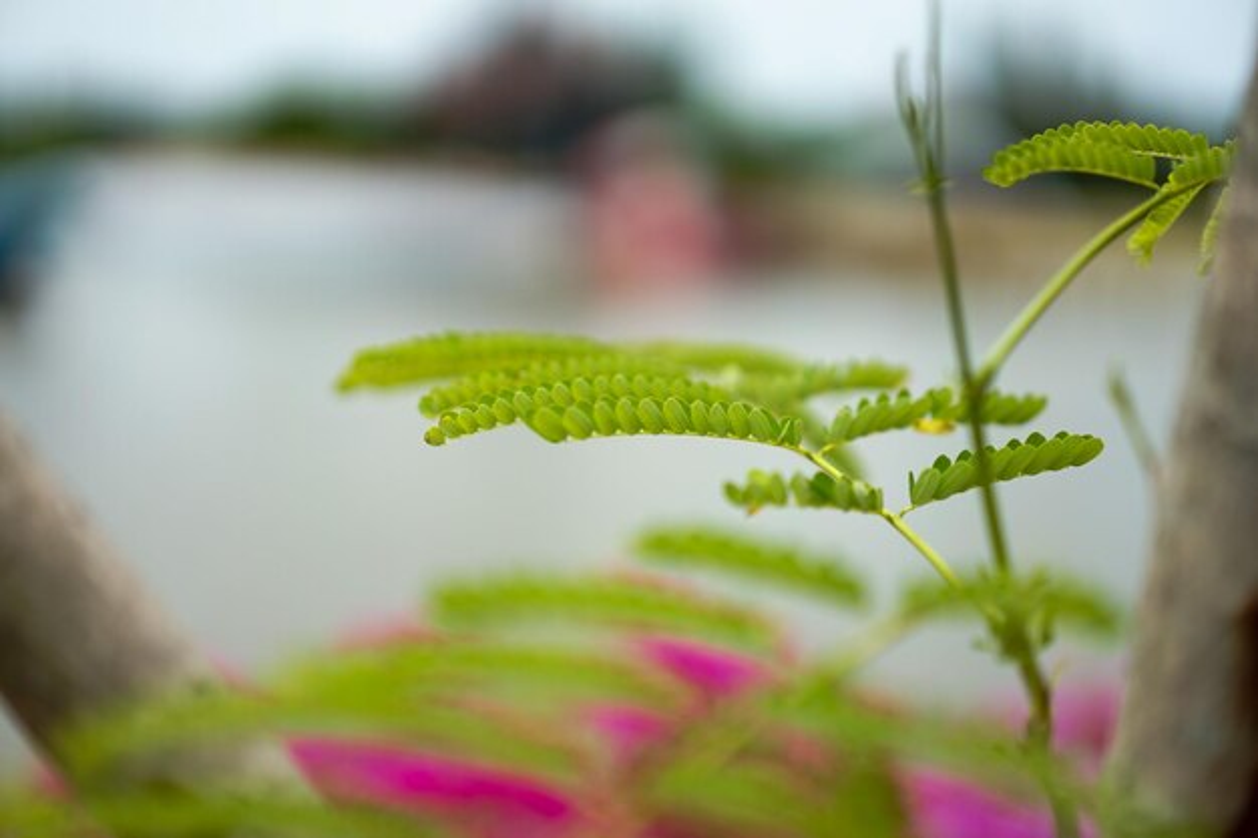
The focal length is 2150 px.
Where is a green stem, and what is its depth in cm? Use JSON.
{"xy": [967, 366], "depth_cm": 41.1}
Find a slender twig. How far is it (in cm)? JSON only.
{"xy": [1064, 284], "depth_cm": 41.9}
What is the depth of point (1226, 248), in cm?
42.0
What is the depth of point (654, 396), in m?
0.41
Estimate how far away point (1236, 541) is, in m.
0.44
